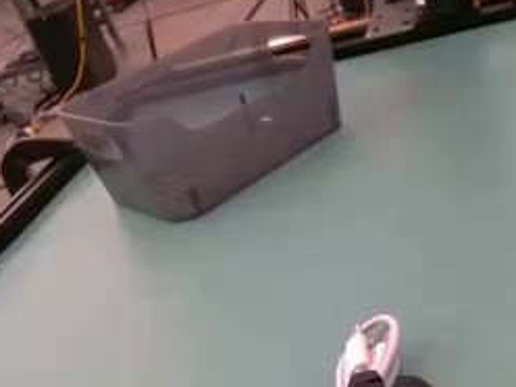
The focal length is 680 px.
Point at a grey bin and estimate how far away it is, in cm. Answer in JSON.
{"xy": [250, 115], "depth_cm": 54.7}
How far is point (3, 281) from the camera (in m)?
0.545
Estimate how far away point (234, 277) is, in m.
0.452
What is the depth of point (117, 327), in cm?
44.3
